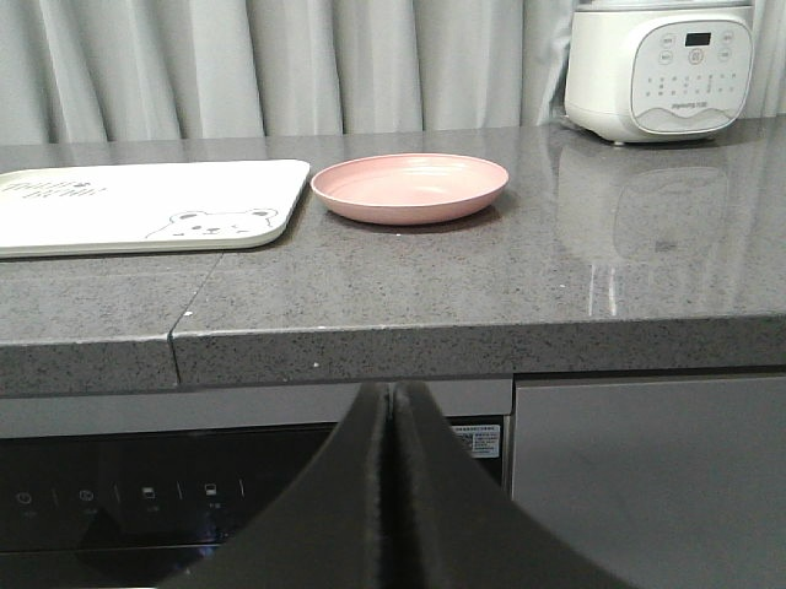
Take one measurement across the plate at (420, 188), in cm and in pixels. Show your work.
Actual size ≈ 18.9 cm
Edge pixels: (313, 188), (501, 188)
Size in the image = 501 - 313 = 188 px
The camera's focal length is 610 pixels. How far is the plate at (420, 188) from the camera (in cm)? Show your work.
Distance = focal length × actual size / size in the image = 610 × 18.9 / 188 = 61.3 cm
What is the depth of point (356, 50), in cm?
95.5
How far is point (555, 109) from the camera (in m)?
0.97
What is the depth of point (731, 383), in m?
0.43
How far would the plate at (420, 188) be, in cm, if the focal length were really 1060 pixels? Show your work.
Distance = focal length × actual size / size in the image = 1060 × 18.9 / 188 = 106.6 cm
